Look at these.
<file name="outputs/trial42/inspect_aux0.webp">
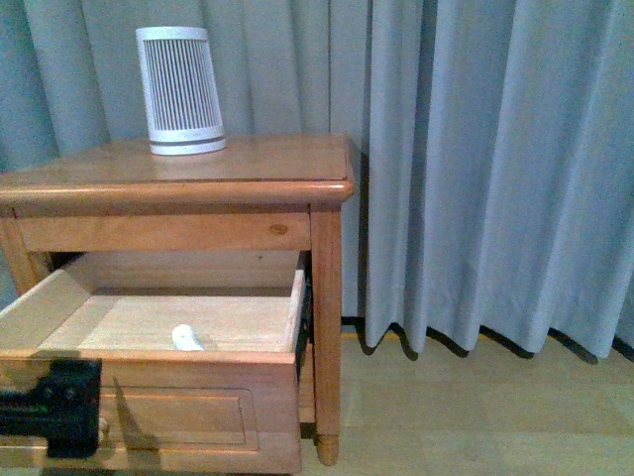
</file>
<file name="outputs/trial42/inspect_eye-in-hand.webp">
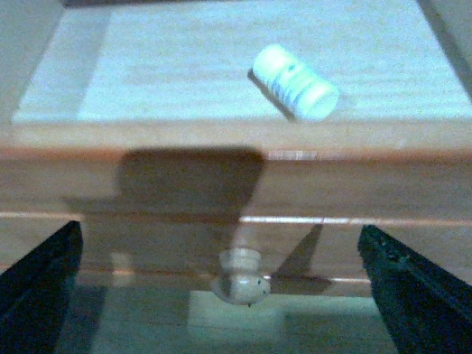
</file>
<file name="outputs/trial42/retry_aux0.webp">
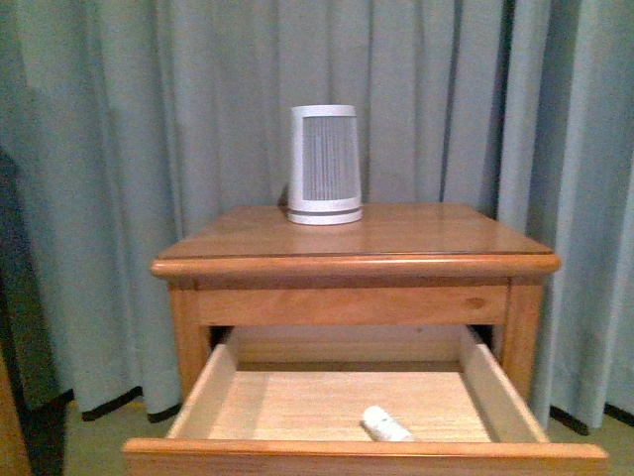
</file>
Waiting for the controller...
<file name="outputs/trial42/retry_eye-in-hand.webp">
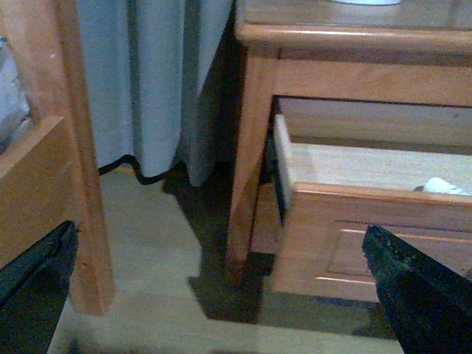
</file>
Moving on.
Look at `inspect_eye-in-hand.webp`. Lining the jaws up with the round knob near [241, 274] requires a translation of 0.5 in to the right and 1.8 in down.
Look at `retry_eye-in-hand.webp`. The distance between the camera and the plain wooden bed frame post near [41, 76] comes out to 15.7 in.
